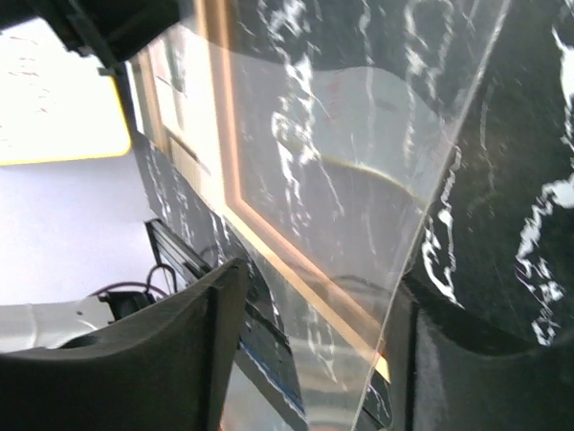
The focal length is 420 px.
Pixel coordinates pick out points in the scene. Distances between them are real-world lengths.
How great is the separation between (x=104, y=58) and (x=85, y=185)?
54.5 cm

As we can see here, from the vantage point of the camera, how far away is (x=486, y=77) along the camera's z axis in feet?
0.48

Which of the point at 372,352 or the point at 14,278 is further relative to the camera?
the point at 14,278

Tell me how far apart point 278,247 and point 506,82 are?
23.5cm

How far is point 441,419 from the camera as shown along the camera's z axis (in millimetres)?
71

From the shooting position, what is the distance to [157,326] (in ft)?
0.28

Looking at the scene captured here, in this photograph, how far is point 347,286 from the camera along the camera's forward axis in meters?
0.27

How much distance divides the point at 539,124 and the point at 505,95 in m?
0.02

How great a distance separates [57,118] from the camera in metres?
0.67

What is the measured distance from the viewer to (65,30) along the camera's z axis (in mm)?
301

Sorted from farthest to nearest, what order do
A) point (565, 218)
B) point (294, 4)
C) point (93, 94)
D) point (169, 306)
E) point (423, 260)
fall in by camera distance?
point (93, 94)
point (294, 4)
point (423, 260)
point (565, 218)
point (169, 306)

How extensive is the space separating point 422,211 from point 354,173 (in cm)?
5.1

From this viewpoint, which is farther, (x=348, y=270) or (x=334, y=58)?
(x=348, y=270)

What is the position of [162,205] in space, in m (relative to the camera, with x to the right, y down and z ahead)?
(-0.208, -0.017, 0.727)

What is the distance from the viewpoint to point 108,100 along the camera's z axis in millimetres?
653

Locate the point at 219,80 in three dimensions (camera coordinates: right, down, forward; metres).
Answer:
(-0.054, -0.110, 0.347)

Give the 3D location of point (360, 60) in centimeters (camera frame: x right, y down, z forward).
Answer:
(3.6, -7.6, 20.1)

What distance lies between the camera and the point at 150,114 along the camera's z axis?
574 mm

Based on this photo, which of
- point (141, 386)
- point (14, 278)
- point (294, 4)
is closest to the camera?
point (141, 386)

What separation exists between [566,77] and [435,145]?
0.06m

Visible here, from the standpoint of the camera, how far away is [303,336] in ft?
1.21

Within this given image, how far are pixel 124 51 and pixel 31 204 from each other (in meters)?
0.56

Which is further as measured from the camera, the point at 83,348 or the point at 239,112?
the point at 239,112
